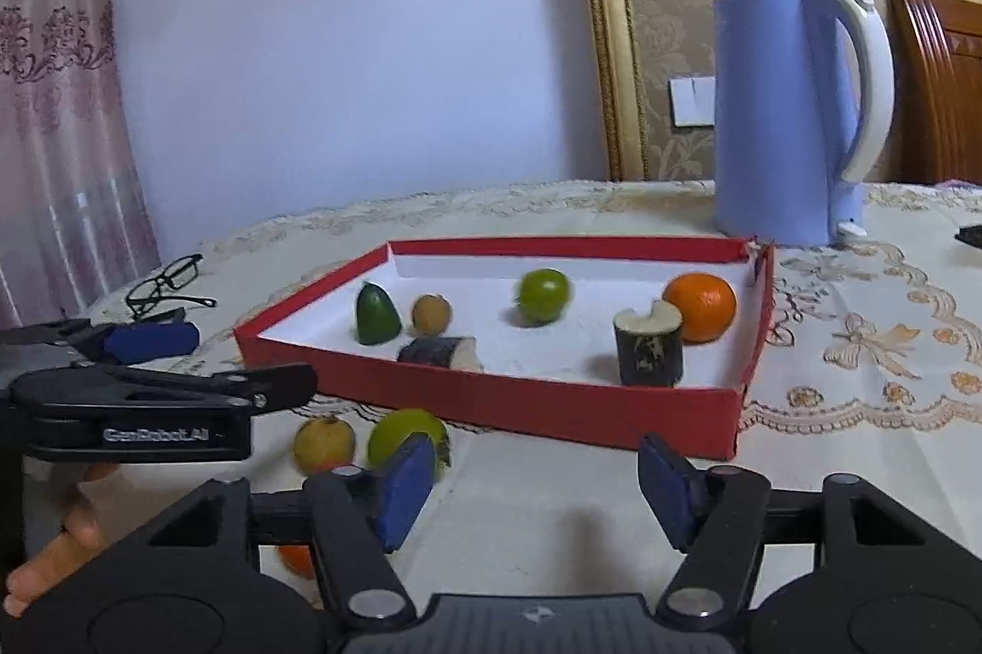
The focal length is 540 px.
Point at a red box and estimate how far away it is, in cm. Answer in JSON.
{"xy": [513, 404], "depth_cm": 23.5}
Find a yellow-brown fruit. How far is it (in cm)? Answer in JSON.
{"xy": [325, 444], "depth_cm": 22.5}
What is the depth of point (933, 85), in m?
0.77
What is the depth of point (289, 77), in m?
1.03
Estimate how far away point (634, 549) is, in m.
0.17
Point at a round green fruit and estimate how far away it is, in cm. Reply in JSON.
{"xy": [543, 294], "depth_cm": 33.8}
